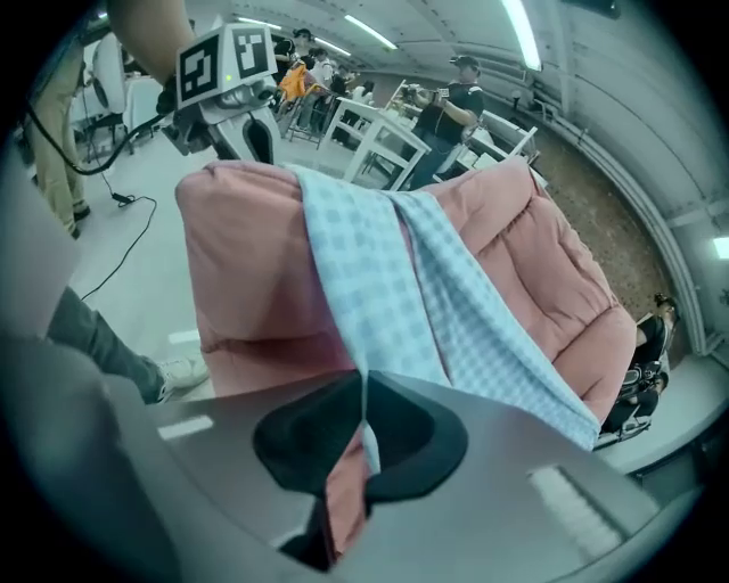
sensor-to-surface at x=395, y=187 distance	57.1 inches
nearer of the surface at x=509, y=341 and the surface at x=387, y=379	the surface at x=387, y=379
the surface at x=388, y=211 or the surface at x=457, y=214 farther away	the surface at x=457, y=214
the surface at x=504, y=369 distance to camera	7.8 inches
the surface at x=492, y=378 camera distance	8.0 inches
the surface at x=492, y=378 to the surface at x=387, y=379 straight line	8.8 inches
